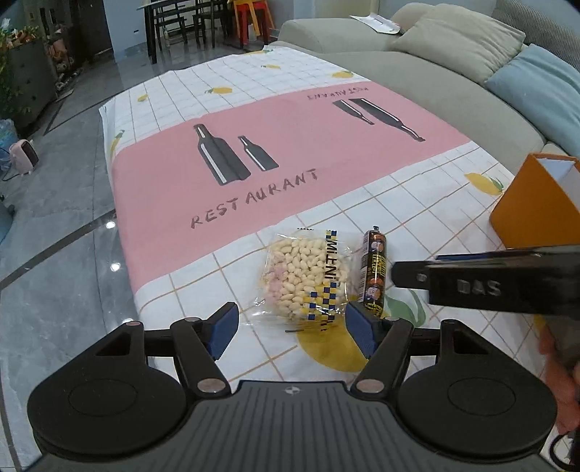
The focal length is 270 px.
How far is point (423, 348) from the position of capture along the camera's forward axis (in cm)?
8.8

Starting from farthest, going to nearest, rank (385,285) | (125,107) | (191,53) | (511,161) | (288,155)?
(191,53)
(125,107)
(511,161)
(288,155)
(385,285)

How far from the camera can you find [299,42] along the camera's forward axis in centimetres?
81.1

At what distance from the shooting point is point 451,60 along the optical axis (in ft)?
2.15

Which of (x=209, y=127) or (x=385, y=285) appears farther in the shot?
(x=209, y=127)

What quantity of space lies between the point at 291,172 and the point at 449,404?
1.015 ft

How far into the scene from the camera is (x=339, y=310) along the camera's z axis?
20.3 centimetres

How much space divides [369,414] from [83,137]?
76.28 inches

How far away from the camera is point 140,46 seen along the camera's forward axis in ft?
9.25

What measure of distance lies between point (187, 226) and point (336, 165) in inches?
7.84

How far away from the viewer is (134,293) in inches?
9.17

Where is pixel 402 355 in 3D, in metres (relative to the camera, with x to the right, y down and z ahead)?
(0.033, 0.034, 0.073)

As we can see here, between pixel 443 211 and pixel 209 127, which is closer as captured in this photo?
pixel 443 211

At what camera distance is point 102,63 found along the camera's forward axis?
9.018ft

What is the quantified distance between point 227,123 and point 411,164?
29.3cm

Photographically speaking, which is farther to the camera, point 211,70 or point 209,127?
point 211,70

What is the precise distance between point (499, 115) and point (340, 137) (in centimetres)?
53.5

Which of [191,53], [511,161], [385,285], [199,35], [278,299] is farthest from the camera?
[199,35]

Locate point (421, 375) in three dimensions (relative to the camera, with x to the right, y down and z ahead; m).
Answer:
(0.034, 0.035, 0.060)

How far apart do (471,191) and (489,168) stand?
10.7 centimetres

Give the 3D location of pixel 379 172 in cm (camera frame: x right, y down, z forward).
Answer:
(11.3, -9.4, 33.2)

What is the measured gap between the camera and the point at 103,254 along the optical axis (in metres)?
0.73

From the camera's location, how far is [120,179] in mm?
331
